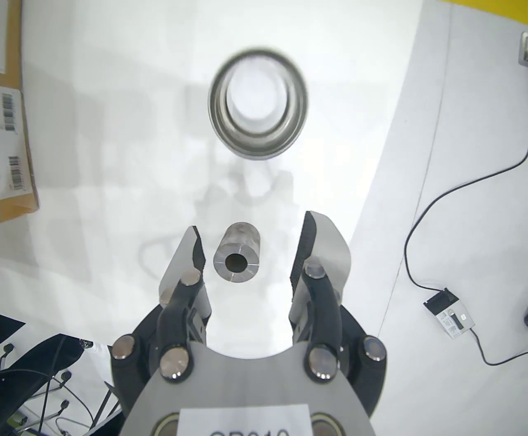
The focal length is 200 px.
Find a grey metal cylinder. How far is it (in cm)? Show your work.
Location: (237, 256)
Edges: (216, 251), (259, 253)
Size in the image = √((259 - 216)² + (253 - 251)²) = 43 px
True size ≈ 3.4 cm
Depth = focal length × true size / size in the image = 200 × 3.4 / 43 = 15.8 cm
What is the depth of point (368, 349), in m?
0.065
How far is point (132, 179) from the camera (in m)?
0.196
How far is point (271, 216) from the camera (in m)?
0.201
